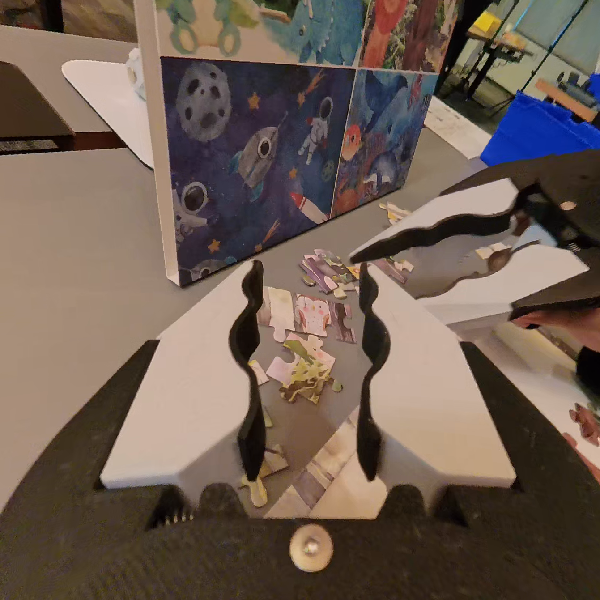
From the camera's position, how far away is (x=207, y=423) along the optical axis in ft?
0.239

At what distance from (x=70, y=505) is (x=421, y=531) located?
5.5 centimetres

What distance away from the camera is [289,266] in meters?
0.254

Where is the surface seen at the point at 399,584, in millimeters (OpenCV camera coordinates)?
(13, 37, 46)

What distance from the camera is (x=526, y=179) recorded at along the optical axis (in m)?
0.200

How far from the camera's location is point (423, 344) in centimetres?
9.1

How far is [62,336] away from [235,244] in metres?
0.102

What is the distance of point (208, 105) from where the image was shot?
6.55 inches

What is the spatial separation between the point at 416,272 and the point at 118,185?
0.236m

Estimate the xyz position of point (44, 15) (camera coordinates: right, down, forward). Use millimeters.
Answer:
(-986, -1107, 1465)

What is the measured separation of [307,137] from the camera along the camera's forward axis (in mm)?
234

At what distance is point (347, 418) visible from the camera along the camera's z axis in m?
0.192

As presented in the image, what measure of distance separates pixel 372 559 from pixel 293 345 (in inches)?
6.45

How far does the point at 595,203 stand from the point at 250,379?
0.646 feet

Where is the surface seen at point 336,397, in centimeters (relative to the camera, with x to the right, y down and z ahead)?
(2.1, 5.4, 19.8)

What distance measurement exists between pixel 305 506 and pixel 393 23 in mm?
304

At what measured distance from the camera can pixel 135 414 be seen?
0.247 ft

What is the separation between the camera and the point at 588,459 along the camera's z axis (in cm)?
23.3
